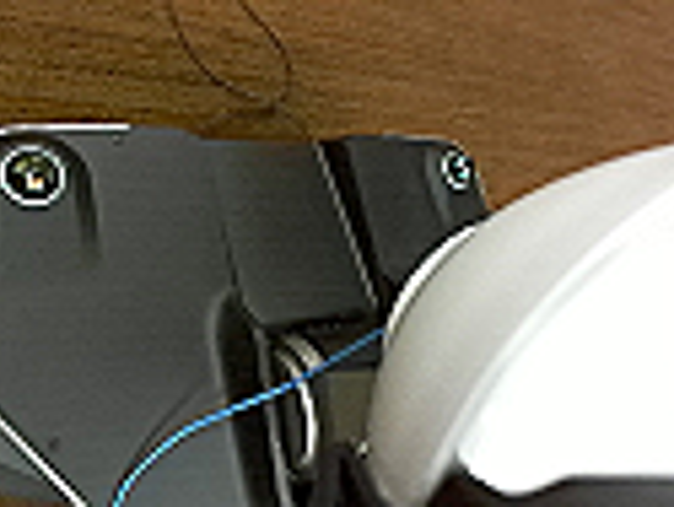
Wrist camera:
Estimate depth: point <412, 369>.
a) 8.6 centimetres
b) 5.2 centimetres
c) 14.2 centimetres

c)

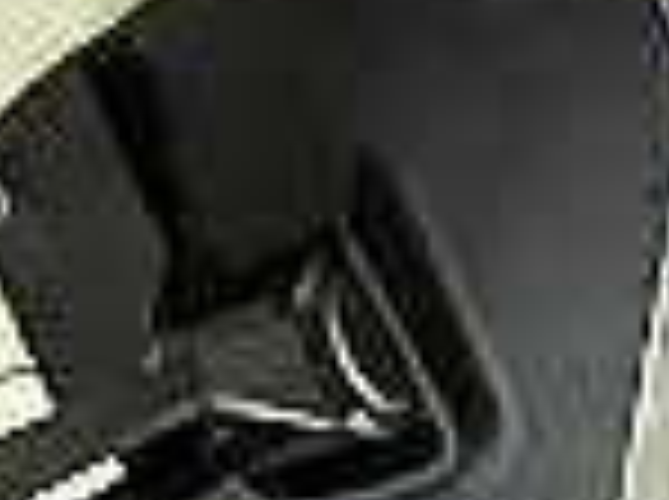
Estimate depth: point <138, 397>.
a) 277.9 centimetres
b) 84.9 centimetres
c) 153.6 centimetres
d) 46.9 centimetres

d)

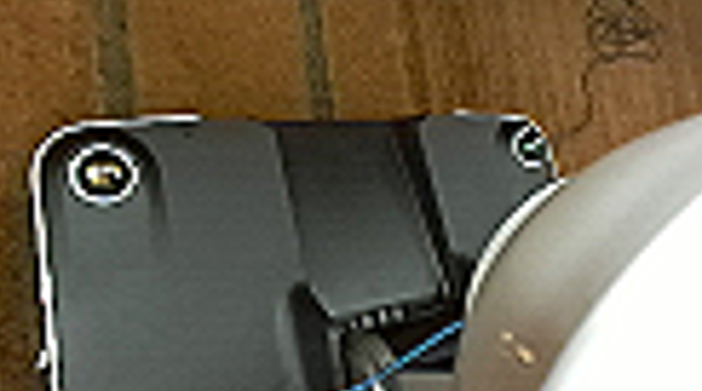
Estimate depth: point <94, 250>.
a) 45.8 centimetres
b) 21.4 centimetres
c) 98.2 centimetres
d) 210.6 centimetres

a)

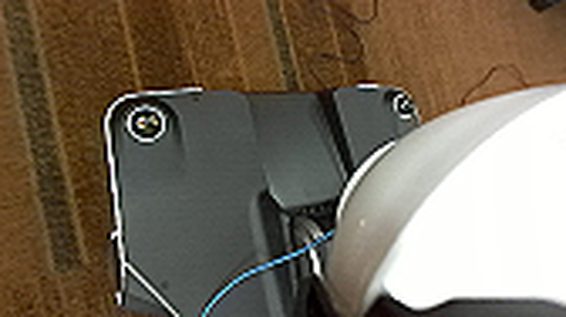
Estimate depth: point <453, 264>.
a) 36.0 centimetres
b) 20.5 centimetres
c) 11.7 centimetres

c)

